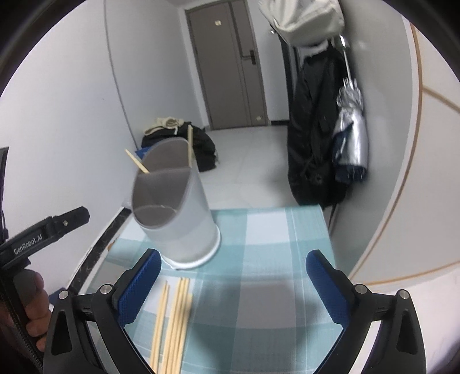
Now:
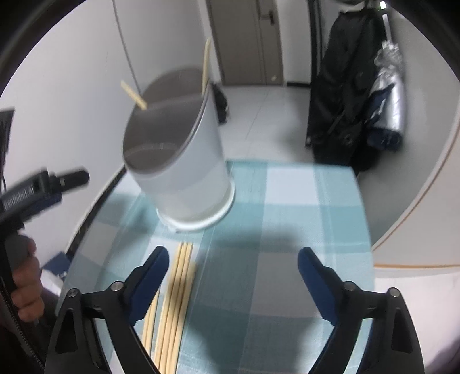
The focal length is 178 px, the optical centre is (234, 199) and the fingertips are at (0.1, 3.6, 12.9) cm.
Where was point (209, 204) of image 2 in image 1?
[200, 247]
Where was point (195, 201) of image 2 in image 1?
[189, 246]
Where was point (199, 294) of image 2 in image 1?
[196, 315]
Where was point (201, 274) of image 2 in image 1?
[197, 301]
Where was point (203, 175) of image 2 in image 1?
[194, 227]
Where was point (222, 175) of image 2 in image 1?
[209, 224]
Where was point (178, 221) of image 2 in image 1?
[177, 261]
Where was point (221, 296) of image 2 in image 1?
[212, 316]
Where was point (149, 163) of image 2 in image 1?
[152, 220]
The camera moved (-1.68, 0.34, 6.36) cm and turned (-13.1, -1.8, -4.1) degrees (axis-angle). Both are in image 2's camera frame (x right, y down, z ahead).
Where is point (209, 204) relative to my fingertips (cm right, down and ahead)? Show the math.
In image 1: (200, 247)
Lens distortion: small
Corrected for the turn = (200, 247) rotated by (13.1, 1.8, 4.1) degrees = (205, 203)
Disparity in x = 205 − 209 = -4 px, too small to triangulate
Depth ≈ 20.2 cm
Right of the camera = (x − centre x) × depth ÷ focal length = (209 − 234) × 20.2 ÷ 178 = -2.8 cm
Down from the camera = (y − centre y) × depth ÷ focal length = (204 − 199) × 20.2 ÷ 178 = 0.6 cm
From the fingertips = (right, down, depth) − fingertips = (-2.8, 0.6, 20.2) − (0.1, 3.6, 12.9) = (-2.9, -3.0, 7.3) cm
Between the fingers? no
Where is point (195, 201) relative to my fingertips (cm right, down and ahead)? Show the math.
In image 1: (189, 246)
Lens distortion: small
Corrected for the turn = (189, 246) rotated by (13.1, 1.8, 4.1) degrees = (195, 201)
Disparity in x = 195 − 195 = 0 px, too small to triangulate
Depth ≈ 18.7 cm
Right of the camera = (x − centre x) × depth ÷ focal length = (195 − 234) × 18.7 ÷ 178 = -4.1 cm
Down from the camera = (y − centre y) × depth ÷ focal length = (201 − 199) × 18.7 ÷ 178 = 0.2 cm
From the fingertips = (right, down, depth) − fingertips = (-4.1, 0.2, 18.7) − (0.1, 3.6, 12.9) = (-4.2, -3.4, 5.8) cm
Between the fingers? no
